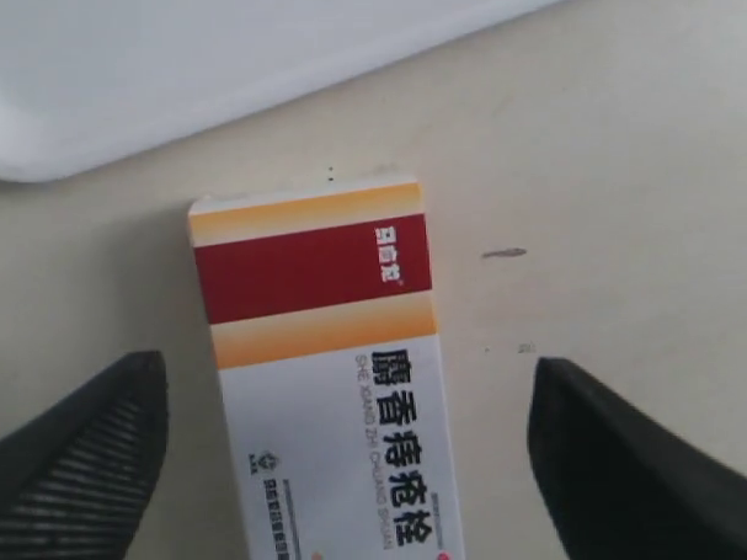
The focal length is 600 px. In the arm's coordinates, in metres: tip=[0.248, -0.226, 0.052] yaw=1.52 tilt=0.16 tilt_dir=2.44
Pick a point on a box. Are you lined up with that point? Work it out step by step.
Box: at (316, 280)
Spot straight below the gripper: (344, 331)
Offset right in the picture ≈ -0.007 m
Offset up in the picture ≈ 0.014 m
Picture right, in the arm's axes = (cos(yaw), sin(yaw)) = (cos(1.52), sin(1.52)) = (0.051, 0.999)
Picture up, in the arm's axes = (-sin(yaw), cos(yaw)) = (-0.999, 0.051)
Move = offset right × picture right + offset up × picture up = -0.007 × (0.051, 0.999) + 0.014 × (-0.999, 0.051) = (-0.014, -0.006) m
New position = tip + move = (0.248, -0.226) + (-0.014, -0.006) = (0.234, -0.232) m
Length of the move = √((-0.014)² + (-0.006)²) = 0.015 m
Lined up (within 0.02 m)? 0.015 < 0.02, so yes
